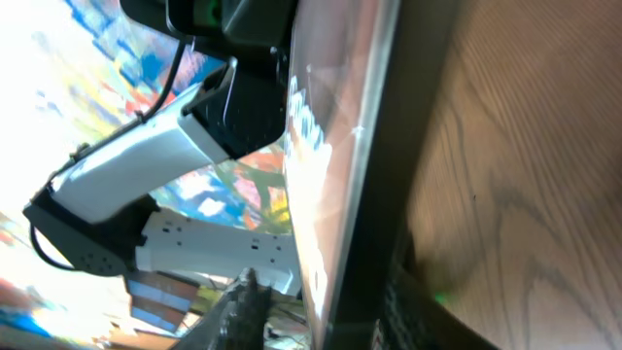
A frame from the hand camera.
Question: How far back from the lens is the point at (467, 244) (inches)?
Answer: 15.3 inches.

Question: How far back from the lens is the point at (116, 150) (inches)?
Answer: 10.0 inches.

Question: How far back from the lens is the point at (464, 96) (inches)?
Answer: 19.4 inches.

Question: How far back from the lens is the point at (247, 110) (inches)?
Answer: 8.6 inches.

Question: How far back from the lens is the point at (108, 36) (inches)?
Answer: 32.3 inches.

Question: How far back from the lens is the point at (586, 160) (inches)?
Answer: 11.5 inches.

